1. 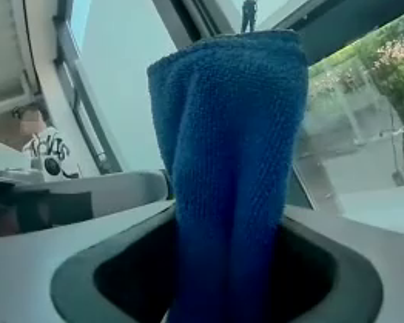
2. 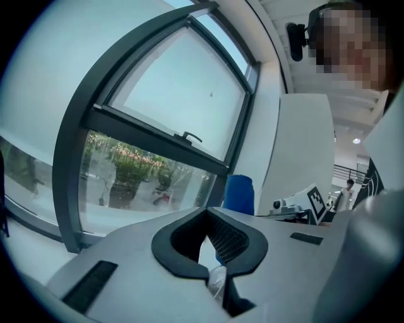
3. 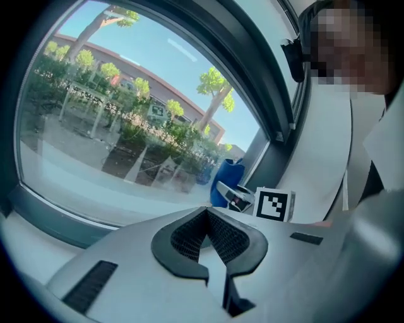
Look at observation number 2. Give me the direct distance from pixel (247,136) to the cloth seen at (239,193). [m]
0.743
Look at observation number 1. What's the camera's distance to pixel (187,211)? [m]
0.086
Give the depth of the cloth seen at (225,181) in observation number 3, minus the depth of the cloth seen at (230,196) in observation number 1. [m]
0.177
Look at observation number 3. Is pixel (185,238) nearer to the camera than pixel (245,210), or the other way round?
pixel (185,238)
